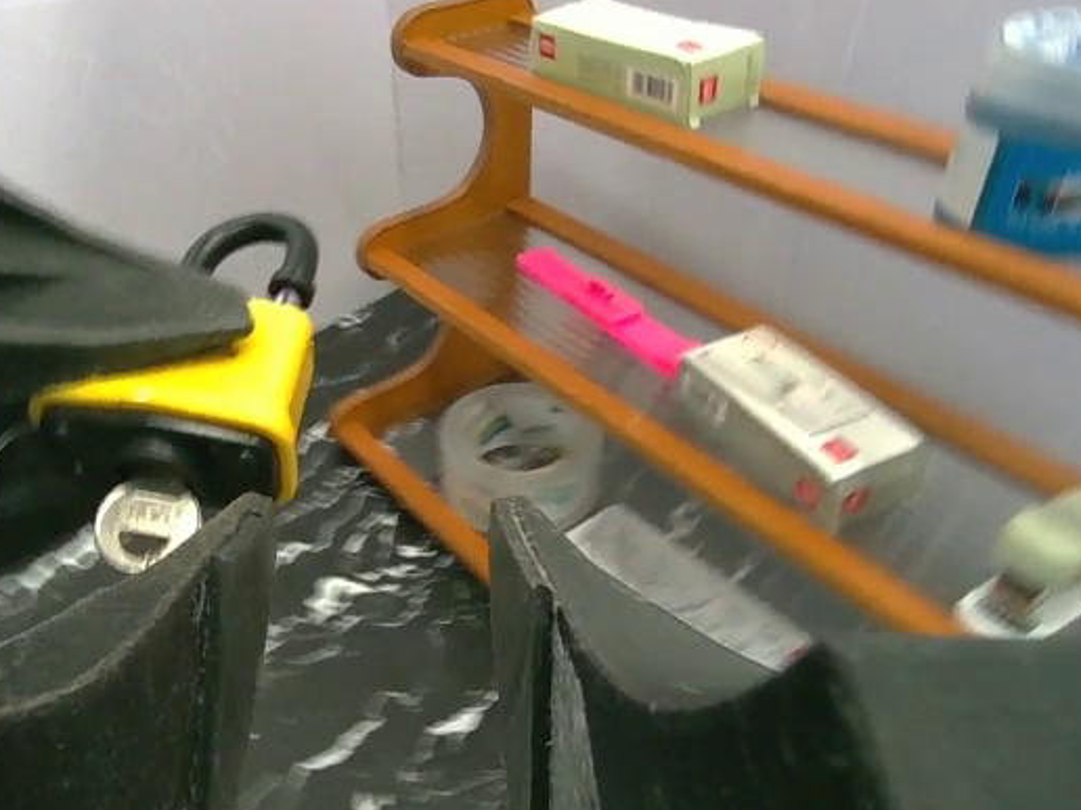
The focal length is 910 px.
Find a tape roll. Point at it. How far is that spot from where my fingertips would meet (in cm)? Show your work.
Where the fingertips would meet: at (376, 514), depth ~ 14.9 cm
Tape roll: at (518, 444), depth ~ 64.0 cm
Ahead = object depth - fingertip depth = 64.0 - 14.9 = 49.1 cm
Right of the fingertips ~ 7.4 cm
Down from the fingertips ~ 0.9 cm
Straight-line distance = sqrt(ahead**2 + right**2 + down**2) = sqrt(49.1**2 + 7.4**2 + 0.9**2) = 49.7 cm
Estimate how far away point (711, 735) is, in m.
0.044
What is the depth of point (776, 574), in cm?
56.7
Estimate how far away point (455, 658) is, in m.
0.552
